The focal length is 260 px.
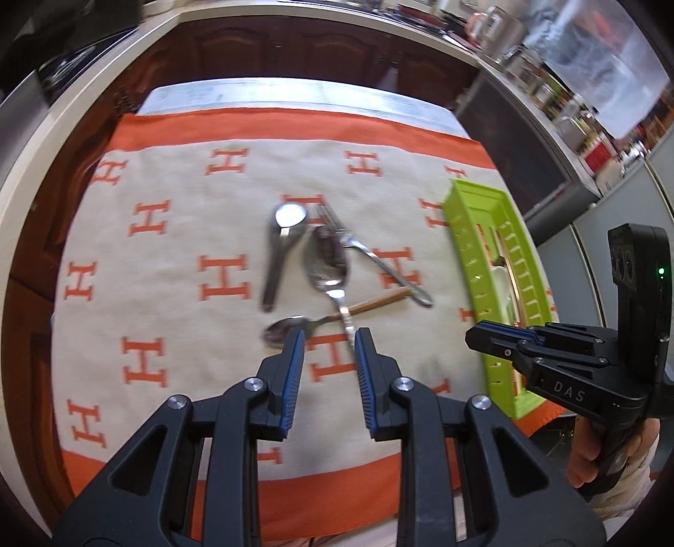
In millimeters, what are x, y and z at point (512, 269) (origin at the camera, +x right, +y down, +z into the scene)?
(262, 7, 307)

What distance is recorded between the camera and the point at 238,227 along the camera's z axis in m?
0.245

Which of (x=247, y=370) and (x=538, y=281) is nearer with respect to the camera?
(x=247, y=370)

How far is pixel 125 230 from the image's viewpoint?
0.693 ft

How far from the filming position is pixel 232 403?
66 millimetres

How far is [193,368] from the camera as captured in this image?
182 mm

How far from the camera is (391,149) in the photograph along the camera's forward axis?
34.9 centimetres

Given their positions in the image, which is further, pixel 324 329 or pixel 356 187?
pixel 356 187

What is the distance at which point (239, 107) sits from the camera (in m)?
0.335

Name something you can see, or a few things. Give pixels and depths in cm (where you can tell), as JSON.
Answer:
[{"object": "large steel spoon", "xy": [329, 265], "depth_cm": 23.8}, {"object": "short steel soup spoon", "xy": [280, 248], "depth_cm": 22.5}, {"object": "fork", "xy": [371, 253], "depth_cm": 26.3}, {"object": "small wooden-handled spoon", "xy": [303, 328]}, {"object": "cluttered counter", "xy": [569, 97]}]

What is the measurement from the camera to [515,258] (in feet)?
0.998

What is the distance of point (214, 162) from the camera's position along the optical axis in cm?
27.1

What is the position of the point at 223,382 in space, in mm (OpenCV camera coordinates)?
(-87, 97, 184)

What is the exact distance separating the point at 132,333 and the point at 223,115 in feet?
1.020

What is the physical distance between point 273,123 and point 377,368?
0.347m

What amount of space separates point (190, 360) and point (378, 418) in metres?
0.179

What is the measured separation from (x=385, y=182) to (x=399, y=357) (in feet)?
0.694

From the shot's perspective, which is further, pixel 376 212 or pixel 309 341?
pixel 376 212
